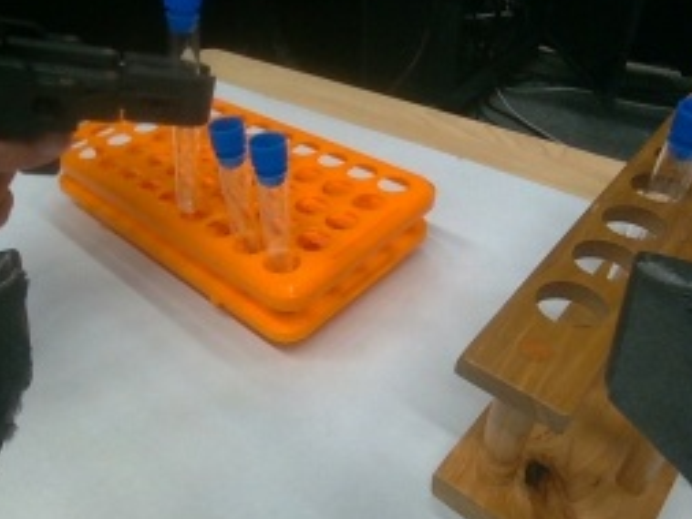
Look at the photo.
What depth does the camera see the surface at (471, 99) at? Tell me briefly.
I'd say 184.0 cm.
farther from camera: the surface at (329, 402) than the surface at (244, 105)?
no
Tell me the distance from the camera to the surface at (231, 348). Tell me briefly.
I'd say 30.8 cm.
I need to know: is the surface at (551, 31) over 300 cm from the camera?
no
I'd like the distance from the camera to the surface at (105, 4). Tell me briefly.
Around 123.5 cm.
